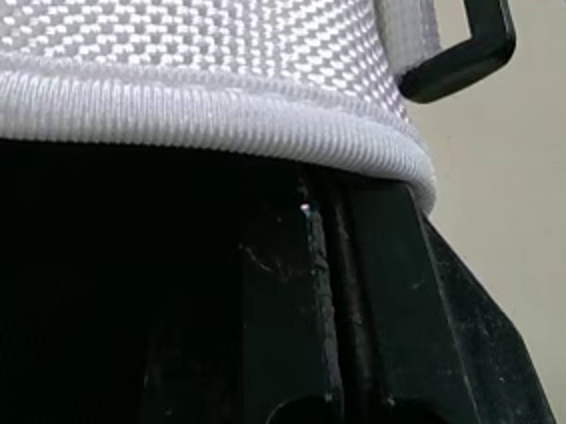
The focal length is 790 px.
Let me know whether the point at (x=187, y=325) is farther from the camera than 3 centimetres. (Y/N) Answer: Y.
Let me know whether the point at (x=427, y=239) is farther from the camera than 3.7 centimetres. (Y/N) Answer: Y.
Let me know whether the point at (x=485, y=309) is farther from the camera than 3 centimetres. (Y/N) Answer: Y.
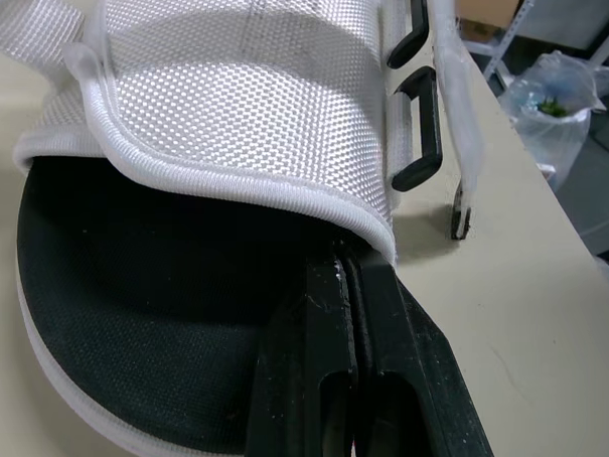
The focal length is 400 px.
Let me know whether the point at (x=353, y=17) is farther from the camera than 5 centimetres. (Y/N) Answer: Y.
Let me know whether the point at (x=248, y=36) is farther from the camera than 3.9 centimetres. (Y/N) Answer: Y.
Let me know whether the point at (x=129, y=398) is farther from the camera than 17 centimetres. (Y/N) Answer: N.
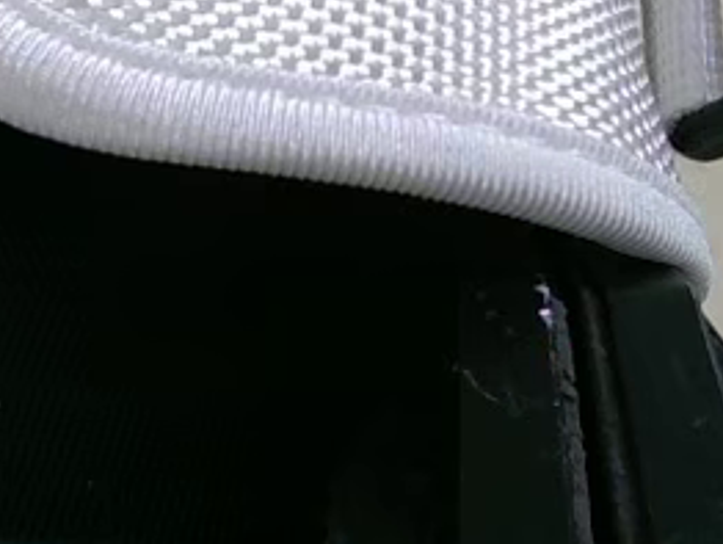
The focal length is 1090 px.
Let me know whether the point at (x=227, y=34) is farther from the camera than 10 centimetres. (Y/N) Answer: N.
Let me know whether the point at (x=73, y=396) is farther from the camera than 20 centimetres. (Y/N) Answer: N.
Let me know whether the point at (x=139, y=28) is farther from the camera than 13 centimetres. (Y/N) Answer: N.
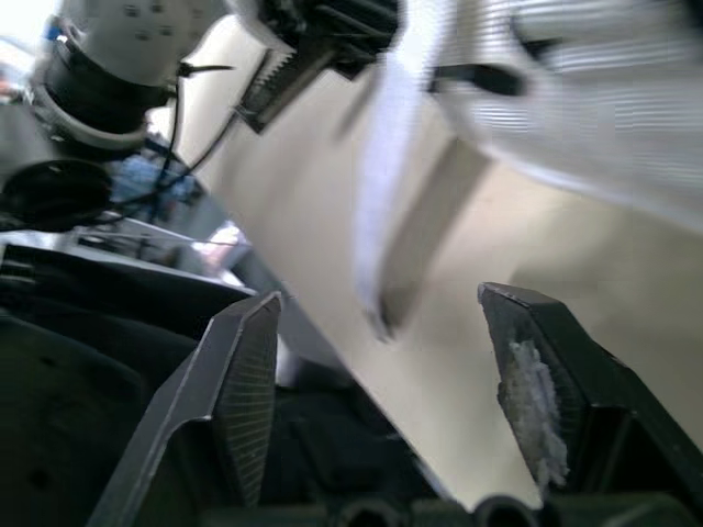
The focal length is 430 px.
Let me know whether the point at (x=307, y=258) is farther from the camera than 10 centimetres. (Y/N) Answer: Y.
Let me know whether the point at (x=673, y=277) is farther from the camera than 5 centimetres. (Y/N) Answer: Y.
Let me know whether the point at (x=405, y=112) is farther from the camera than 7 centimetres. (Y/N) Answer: Y.
